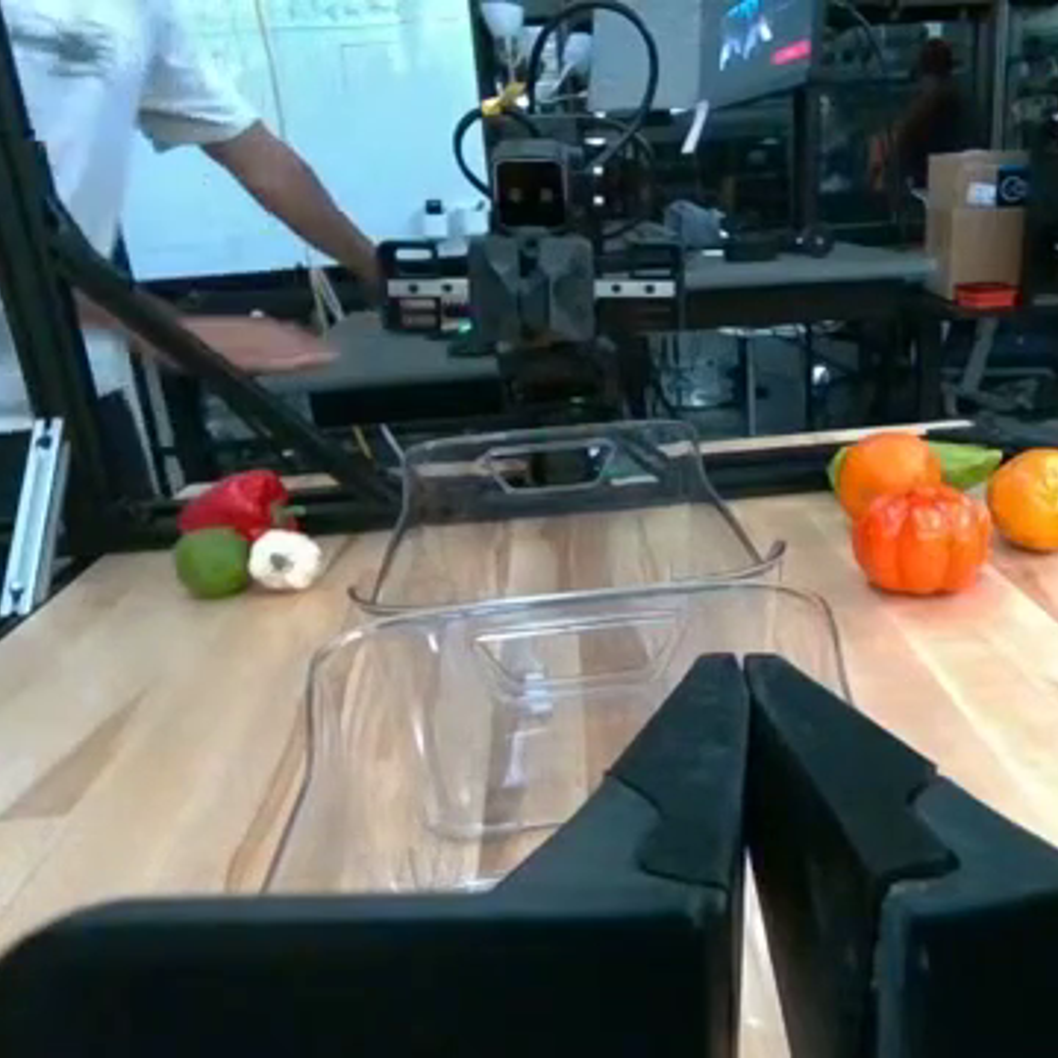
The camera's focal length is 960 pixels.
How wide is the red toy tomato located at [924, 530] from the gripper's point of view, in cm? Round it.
8
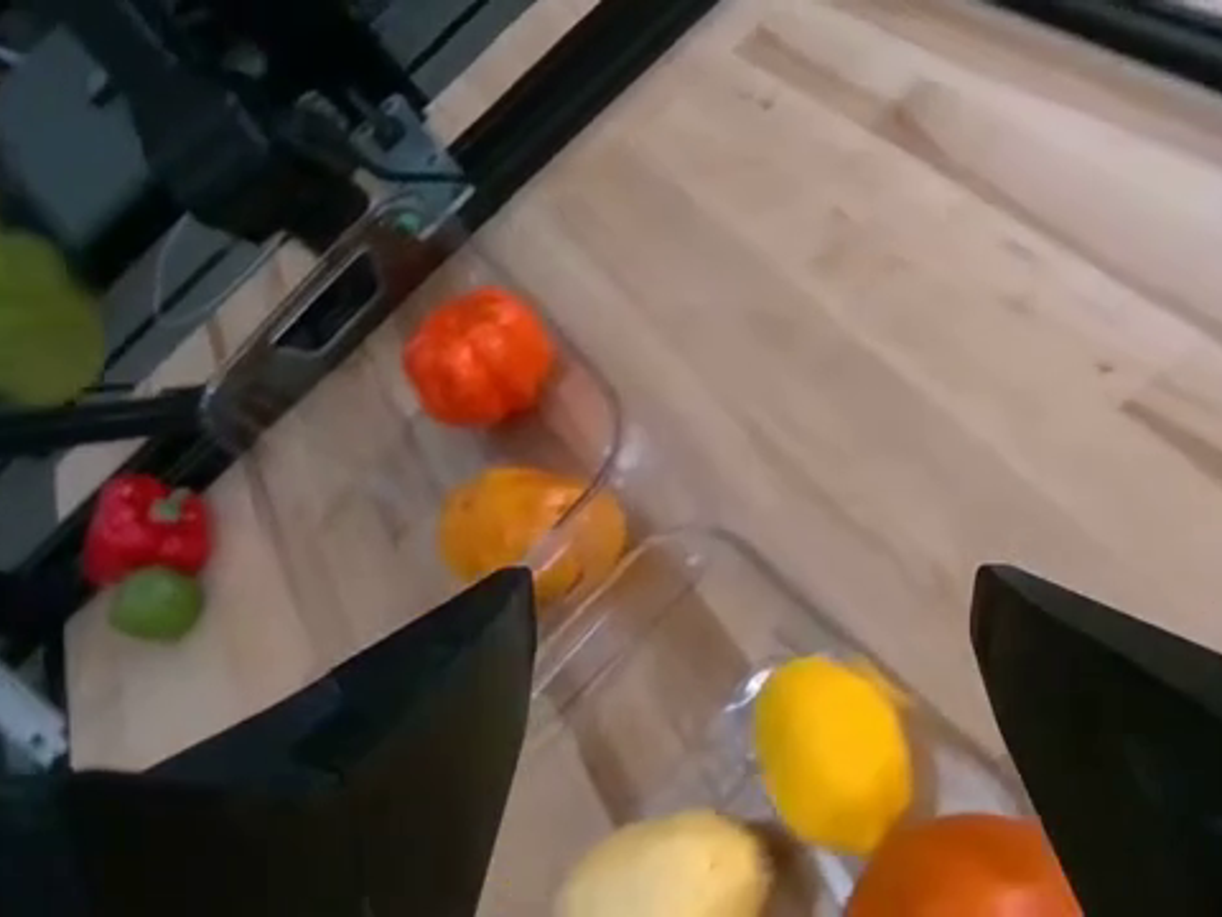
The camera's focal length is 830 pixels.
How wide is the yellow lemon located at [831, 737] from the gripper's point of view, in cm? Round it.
5
